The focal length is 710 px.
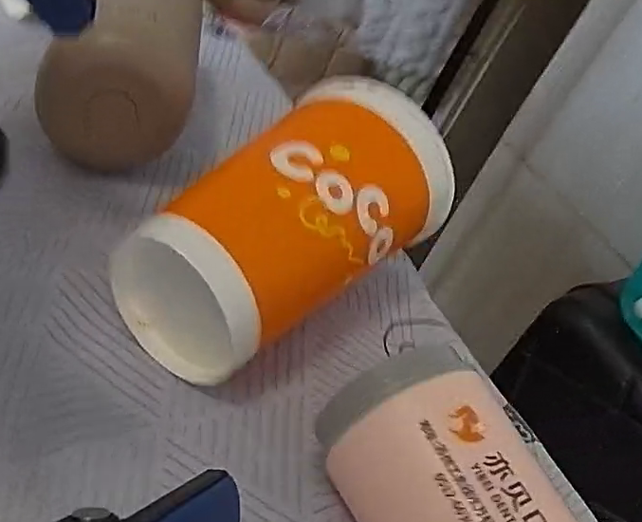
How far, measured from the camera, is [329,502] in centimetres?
24.8

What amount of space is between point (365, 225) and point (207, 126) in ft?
0.510

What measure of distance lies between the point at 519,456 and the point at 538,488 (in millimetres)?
12

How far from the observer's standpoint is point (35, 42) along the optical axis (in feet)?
1.301

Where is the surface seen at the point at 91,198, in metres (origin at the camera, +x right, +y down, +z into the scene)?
(-0.107, -0.030, 0.317)

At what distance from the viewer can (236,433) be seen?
0.257 metres

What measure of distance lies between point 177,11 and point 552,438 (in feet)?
2.077

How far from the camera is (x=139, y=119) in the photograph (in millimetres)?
304

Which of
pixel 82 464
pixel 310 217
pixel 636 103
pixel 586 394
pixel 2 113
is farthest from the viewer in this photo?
pixel 636 103

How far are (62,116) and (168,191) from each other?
6.7cm

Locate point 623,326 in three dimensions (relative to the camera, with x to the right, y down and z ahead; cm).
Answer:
(33.6, 7.2, 73.7)

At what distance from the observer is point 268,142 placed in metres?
0.281

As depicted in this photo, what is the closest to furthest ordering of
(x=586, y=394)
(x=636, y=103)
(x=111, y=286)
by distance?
(x=111, y=286)
(x=586, y=394)
(x=636, y=103)

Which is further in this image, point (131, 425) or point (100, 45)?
point (100, 45)

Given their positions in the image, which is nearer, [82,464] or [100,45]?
[82,464]

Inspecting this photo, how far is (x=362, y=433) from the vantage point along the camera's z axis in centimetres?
21.9

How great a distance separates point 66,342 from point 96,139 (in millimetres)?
99

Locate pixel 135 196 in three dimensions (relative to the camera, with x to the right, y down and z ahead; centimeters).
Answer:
(-8.9, -3.1, 32.9)

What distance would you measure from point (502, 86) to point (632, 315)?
635 millimetres

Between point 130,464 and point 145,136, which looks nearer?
point 130,464

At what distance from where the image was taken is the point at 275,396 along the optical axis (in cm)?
27.6

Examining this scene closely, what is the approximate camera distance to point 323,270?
0.261 metres

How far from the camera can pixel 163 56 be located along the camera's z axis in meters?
0.296
